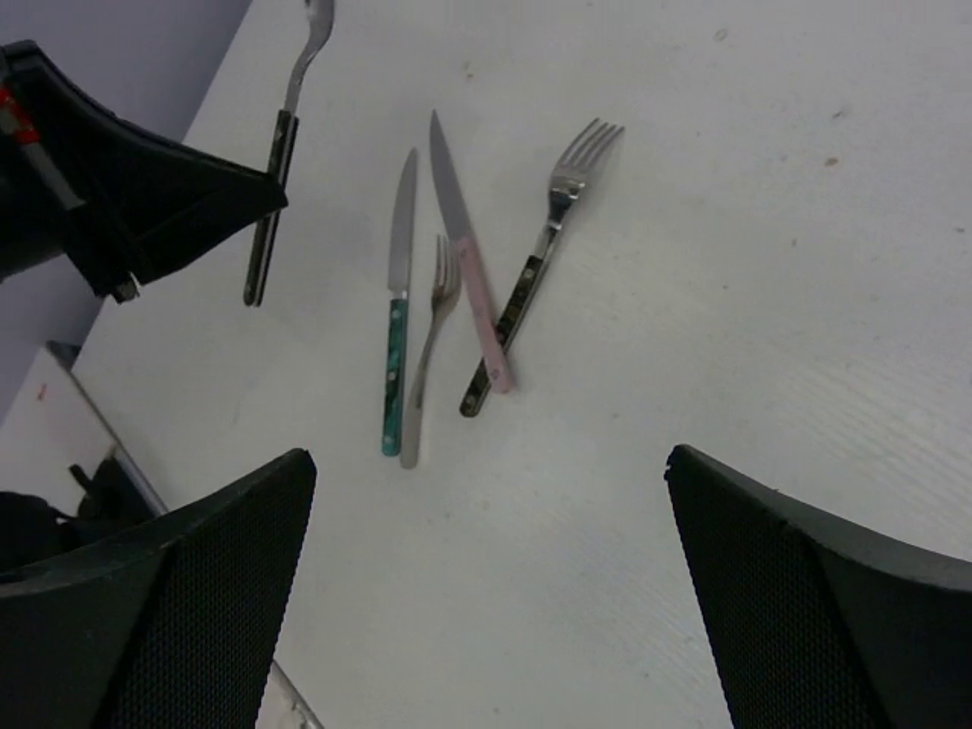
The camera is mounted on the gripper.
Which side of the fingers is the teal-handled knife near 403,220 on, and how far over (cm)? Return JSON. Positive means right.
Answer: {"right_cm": -7.2}
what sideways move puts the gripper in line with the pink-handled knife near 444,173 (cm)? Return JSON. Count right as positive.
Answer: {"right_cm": -3.9}
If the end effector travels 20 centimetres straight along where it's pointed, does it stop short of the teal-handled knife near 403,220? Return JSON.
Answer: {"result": true}
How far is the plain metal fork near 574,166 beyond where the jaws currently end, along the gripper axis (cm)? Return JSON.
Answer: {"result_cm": 25.7}
